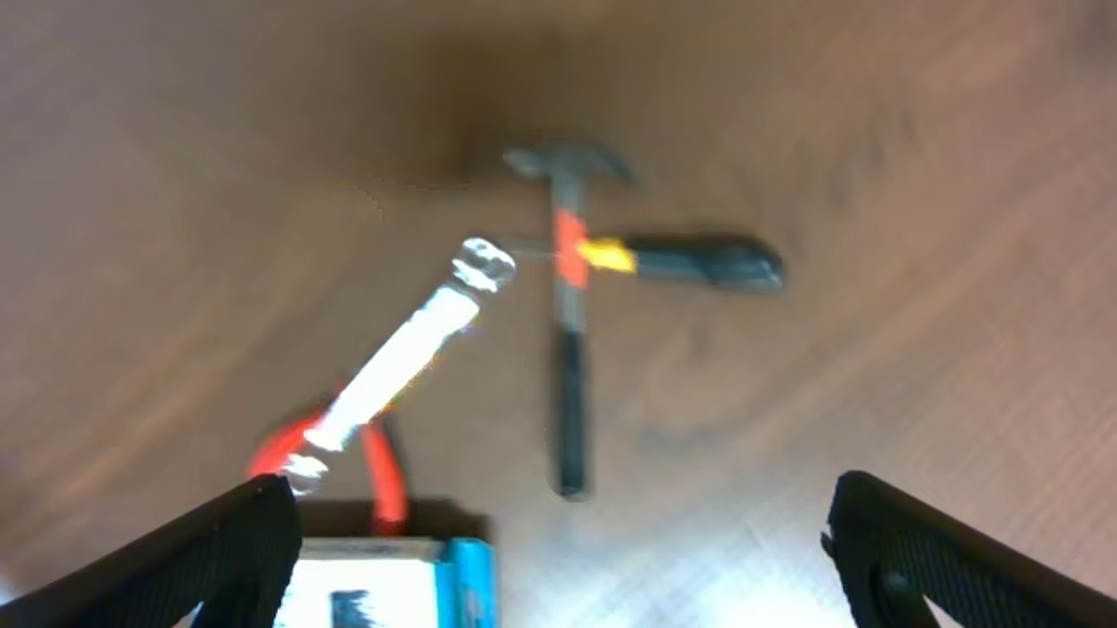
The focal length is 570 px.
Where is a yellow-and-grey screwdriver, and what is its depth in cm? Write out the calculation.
Location: (735, 262)
Edges: (580, 251), (782, 266)
Span in pixels = sqrt((782 - 580)**2 + (266 - 251)**2) = 203 px
True span ~ 10.3 cm
Depth = focal length * true span / span in pixels = 570 * 10.3 / 203 = 28.9 cm
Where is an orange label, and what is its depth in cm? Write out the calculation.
Location: (571, 267)
Edges: (568, 209), (572, 284)
Span in pixels = sqrt((572 - 568)**2 + (284 - 209)**2) = 75 px
True span ~ 4.1 cm
Depth = focal length * true span / span in pixels = 570 * 4.1 / 75 = 31.2 cm
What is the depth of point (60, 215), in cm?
33.0
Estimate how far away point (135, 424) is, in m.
0.32
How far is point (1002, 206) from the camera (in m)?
0.29
